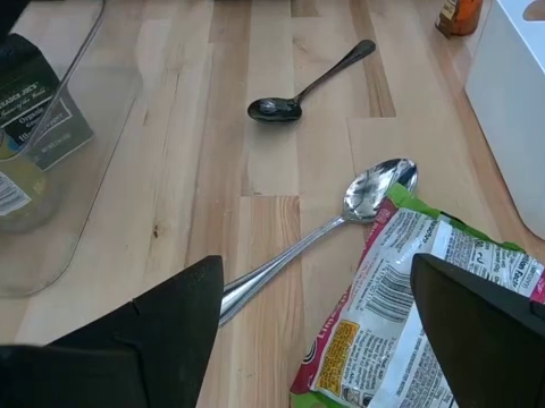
<question>Tell me the distance from the viewpoint to the silver spoon near (379, 194). Measure in millimetres. Return JSON.</question>
<answer>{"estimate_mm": 250}</answer>
<question>Depth-wise, which is further back, the surface at (397, 248) or the surface at (265, 115)? Return JSON.</question>
<answer>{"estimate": "surface at (265, 115)"}</answer>
<question>Please tell me the depth of the surface at (366, 56) as seen from the camera. Measure in millimetres. Return JSON.</question>
<answer>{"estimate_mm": 361}</answer>
<question>The surface at (388, 150) — depth, in millimetres? Return JSON.</question>
<answer>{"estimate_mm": 294}</answer>
<question>Distance from the surface at (366, 56) to the silver spoon near (379, 194), in millimetres? Return JSON.</question>
<answer>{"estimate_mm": 180}</answer>
<question>How far away from the viewer does the surface at (309, 221) sit, in millimetres? Return JSON.</question>
<answer>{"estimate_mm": 262}</answer>
<question>Give me the depth of the surface at (77, 218). Measure in millimetres. Return JSON.</question>
<answer>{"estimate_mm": 273}</answer>
